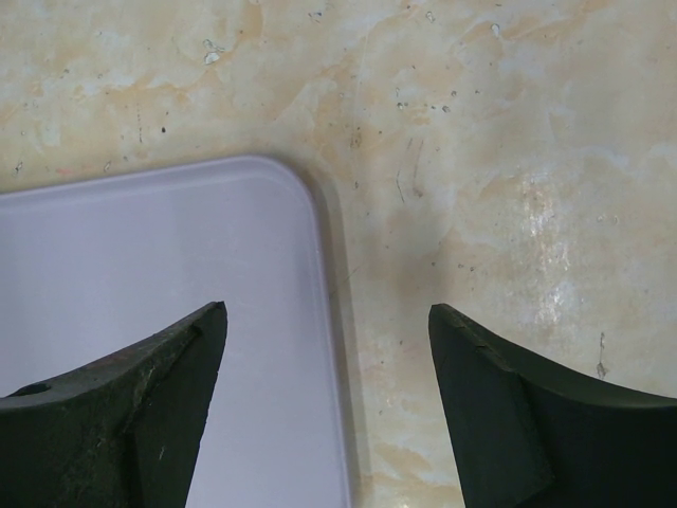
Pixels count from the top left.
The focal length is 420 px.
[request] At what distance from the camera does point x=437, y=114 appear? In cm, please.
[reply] 19.2 centimetres from the camera.
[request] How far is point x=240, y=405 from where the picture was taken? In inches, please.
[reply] 9.0 inches or so.
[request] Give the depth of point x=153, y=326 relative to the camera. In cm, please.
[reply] Roughly 23.5 centimetres from the viewpoint.
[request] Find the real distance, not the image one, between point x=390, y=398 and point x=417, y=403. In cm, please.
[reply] Approximately 1.3 centimetres.
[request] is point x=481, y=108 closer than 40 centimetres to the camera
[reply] yes
